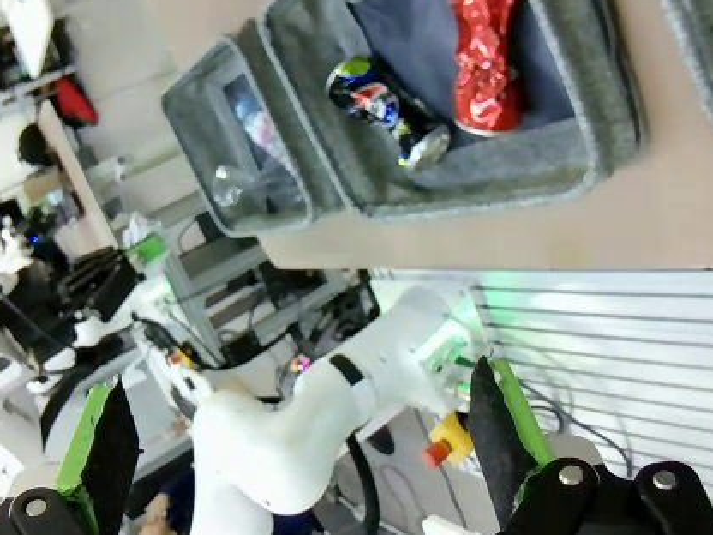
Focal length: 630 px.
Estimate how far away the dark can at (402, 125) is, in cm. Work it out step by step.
Physical span ≈ 12.0 cm
Endpoints: (337, 67), (440, 158)
Span in the image = √((440 − 337)² + (158 − 67)²) = 137 px
Depth = focal length × physical span ÷ span in the image = 630 × 12.0 ÷ 137 = 55.2 cm
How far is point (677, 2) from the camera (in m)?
0.247
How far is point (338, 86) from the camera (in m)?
0.547
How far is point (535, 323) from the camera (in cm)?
75.9
